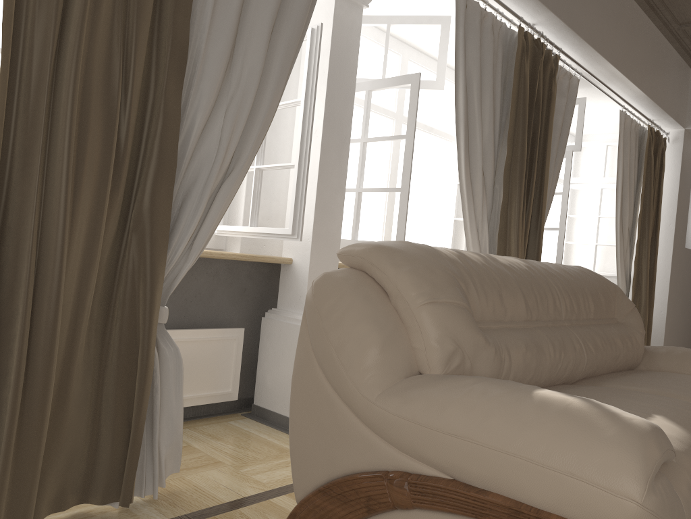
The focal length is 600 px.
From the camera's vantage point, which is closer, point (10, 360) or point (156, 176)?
point (10, 360)

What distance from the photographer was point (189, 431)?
264cm

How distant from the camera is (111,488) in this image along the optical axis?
177 cm

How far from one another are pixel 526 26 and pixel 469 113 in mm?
695

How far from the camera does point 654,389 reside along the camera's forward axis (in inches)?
82.3

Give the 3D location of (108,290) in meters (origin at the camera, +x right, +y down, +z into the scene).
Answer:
(-0.71, 0.09, 1.80)

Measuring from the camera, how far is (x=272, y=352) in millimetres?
2905

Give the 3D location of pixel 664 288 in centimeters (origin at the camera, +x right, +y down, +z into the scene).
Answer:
(293, 27, 550)

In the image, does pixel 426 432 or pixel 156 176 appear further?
pixel 156 176

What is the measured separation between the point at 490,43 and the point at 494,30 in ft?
0.35

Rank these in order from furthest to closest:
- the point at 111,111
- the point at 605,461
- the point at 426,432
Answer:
the point at 111,111 > the point at 426,432 > the point at 605,461

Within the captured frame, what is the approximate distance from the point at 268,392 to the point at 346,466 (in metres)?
1.38

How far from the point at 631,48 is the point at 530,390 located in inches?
150

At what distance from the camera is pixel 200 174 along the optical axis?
198 centimetres

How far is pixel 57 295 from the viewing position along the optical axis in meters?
1.54

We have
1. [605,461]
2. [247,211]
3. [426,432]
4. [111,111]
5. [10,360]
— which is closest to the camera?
[605,461]

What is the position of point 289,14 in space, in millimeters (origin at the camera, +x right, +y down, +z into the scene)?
(-207, -897, 2194)

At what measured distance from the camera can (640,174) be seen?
5.19 meters

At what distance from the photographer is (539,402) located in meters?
1.31

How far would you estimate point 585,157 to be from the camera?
6.07 m

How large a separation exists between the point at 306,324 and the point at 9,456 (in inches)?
32.8

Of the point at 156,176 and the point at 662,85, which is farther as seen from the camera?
the point at 662,85

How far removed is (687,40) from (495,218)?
2902 mm
